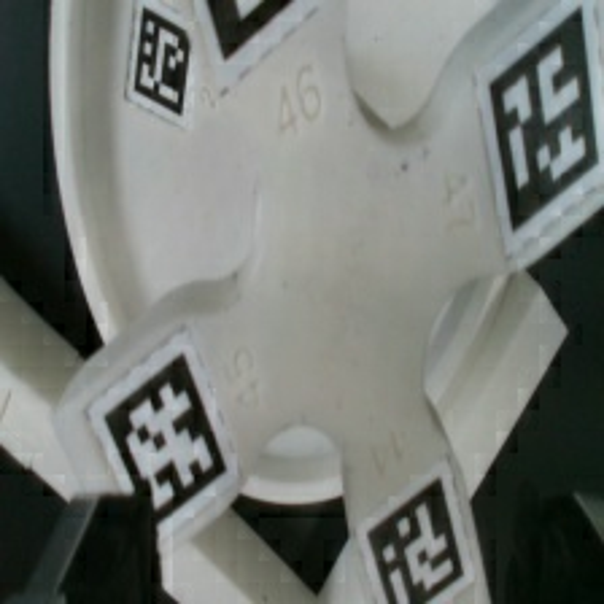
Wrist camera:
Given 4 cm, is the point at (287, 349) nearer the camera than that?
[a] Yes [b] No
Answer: b
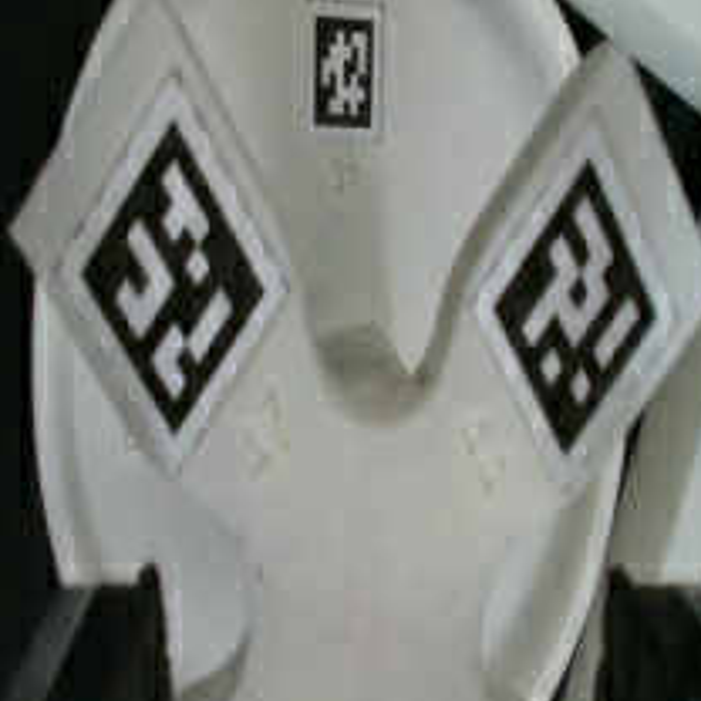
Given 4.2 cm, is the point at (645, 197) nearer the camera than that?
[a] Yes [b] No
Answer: b
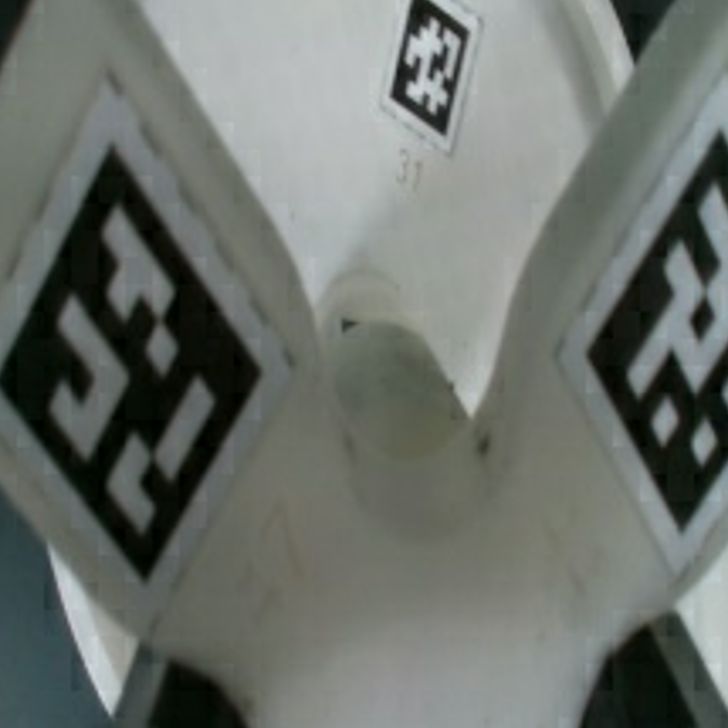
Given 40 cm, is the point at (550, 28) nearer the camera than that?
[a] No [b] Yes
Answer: b
